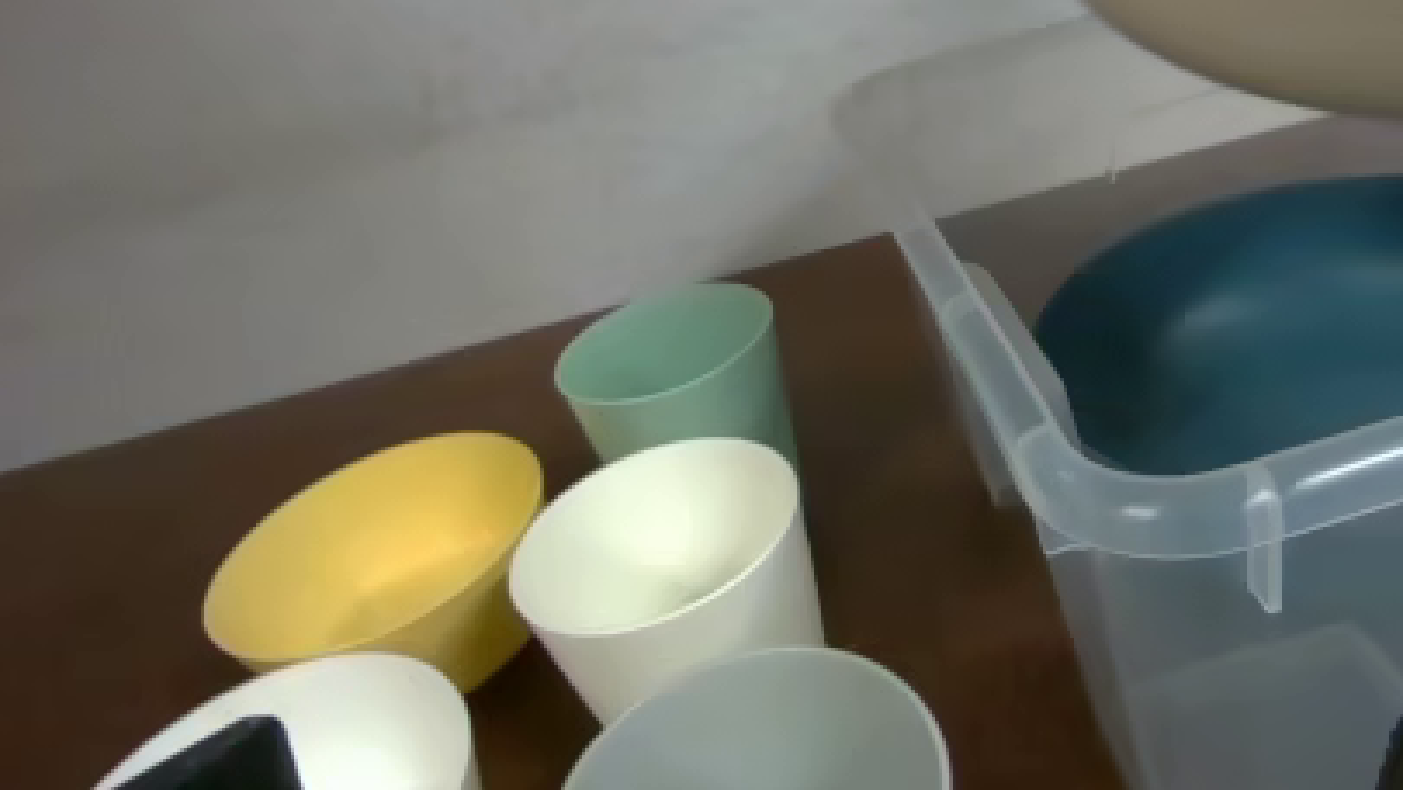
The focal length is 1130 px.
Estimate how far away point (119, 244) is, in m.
0.58
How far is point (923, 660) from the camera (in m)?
0.34
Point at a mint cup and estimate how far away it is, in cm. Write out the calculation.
Location: (625, 362)
Edge pixels: (556, 374), (781, 374)
Size in pixels = 781 - 556 = 225 px
True size ~ 7.7 cm
Distance = focal length * true size / size in pixels = 1130 * 7.7 / 225 = 38.7 cm
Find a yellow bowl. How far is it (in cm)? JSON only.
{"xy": [362, 569], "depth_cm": 42.9}
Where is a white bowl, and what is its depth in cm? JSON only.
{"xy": [372, 708], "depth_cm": 32.6}
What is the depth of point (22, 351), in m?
0.60
